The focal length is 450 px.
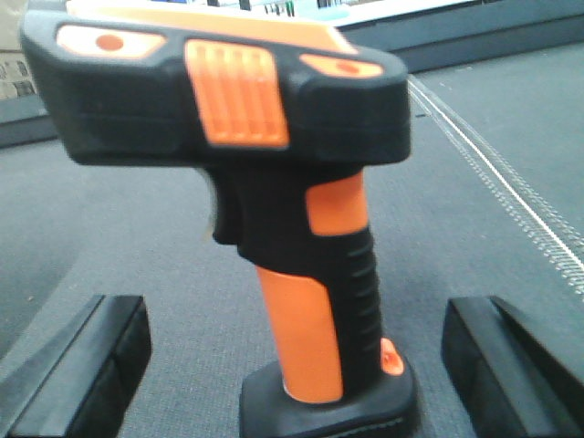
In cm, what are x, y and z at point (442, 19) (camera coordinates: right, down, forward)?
(22.7, -28.1, 68.3)

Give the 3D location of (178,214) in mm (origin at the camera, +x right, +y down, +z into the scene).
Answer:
(-107, 9, 428)

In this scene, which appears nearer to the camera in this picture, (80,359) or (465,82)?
(80,359)

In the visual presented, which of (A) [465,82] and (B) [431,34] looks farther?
(B) [431,34]

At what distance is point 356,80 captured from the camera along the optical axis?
0.114 meters

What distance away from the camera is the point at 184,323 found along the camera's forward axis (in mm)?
282

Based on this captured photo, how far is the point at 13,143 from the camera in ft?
2.609

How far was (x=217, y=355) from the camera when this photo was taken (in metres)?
0.256

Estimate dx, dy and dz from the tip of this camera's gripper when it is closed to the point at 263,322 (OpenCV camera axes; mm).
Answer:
(-17, 41, 153)

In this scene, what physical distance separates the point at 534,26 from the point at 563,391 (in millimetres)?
747

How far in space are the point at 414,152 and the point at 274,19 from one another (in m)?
0.348

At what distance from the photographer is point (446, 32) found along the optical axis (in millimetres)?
692

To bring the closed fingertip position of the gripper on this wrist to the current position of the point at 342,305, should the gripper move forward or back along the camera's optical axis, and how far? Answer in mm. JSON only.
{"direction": "forward", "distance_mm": 43}

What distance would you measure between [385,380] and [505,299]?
0.341 ft

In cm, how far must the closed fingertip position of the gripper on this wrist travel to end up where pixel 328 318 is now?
5.0

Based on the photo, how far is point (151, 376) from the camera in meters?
0.244

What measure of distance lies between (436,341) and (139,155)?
188 mm

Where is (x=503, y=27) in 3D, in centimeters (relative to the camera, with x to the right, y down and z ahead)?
(32.1, -27.0, 68.7)

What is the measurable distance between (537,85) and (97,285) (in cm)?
53.9

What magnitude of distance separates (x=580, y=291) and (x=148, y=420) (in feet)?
0.771

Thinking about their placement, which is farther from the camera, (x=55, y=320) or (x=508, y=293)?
(x=55, y=320)

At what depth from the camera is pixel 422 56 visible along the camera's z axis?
0.709 meters

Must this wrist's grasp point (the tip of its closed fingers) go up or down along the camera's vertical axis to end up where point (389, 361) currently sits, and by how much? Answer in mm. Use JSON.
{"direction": "down", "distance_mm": 38}

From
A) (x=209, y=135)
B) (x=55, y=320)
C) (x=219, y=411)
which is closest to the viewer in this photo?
(x=209, y=135)

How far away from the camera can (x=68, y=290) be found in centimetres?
34.8

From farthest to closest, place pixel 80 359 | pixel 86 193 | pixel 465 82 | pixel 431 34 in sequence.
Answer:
pixel 431 34, pixel 465 82, pixel 86 193, pixel 80 359

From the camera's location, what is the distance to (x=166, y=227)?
410 millimetres
